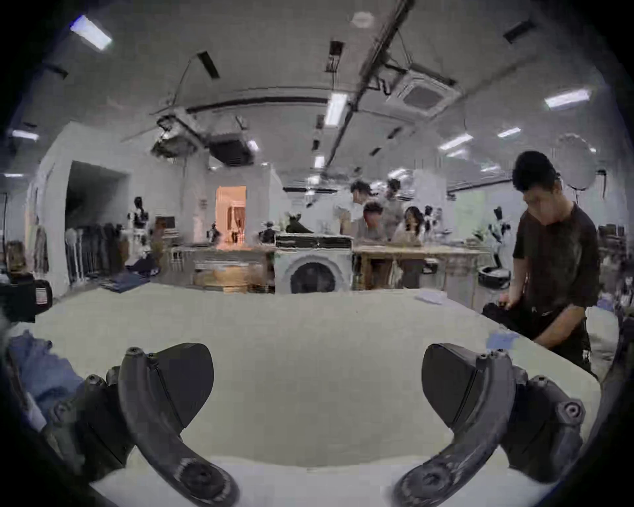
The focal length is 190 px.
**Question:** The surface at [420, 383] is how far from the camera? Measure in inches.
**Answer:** Close to 12.0 in.

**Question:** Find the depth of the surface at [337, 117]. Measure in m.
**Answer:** About 3.415 m.

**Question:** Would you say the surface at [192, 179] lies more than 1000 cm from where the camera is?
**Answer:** No.

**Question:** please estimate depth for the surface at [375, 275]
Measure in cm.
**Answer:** About 220.8 cm from the camera.

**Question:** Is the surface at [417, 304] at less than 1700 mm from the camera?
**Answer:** Yes.

